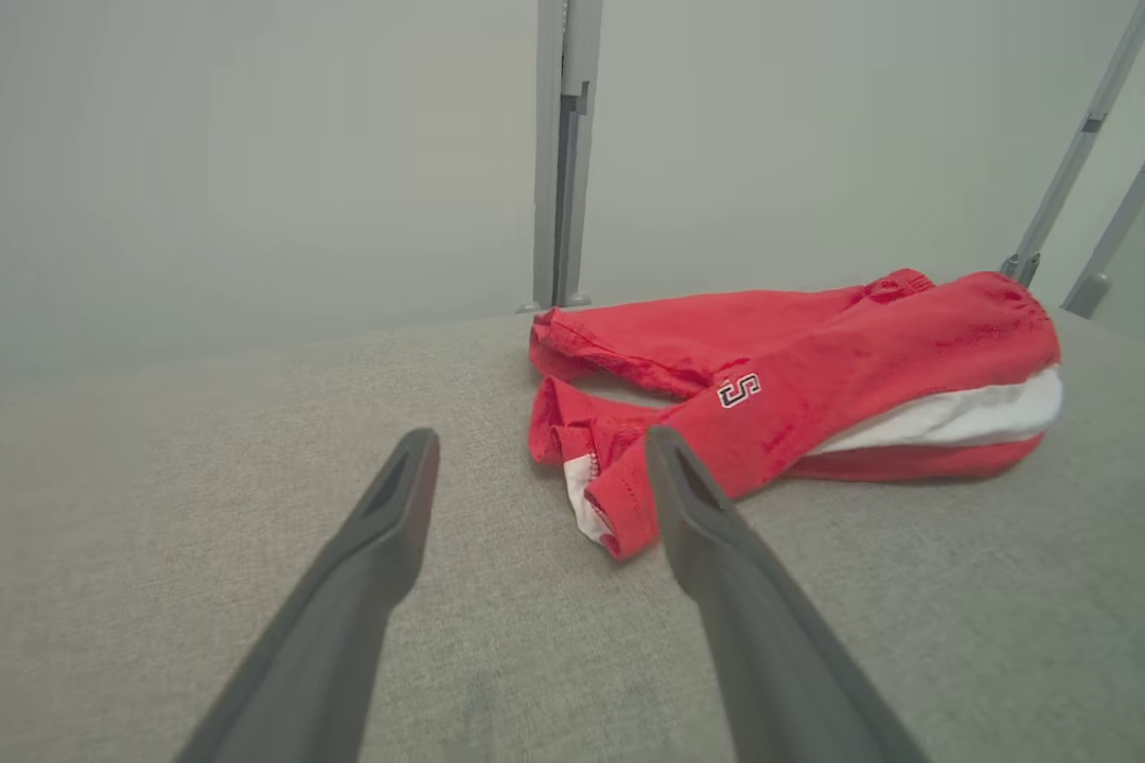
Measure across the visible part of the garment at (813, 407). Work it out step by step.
Real size ≈ 25.9 cm
Opposite edges: (528, 440), (1060, 380)
Apparent size = sqrt((1060 - 528)^2 + (440 - 380)^2) = 535 px
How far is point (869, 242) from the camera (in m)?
0.85
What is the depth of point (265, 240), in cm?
52.9
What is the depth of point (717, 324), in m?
0.32
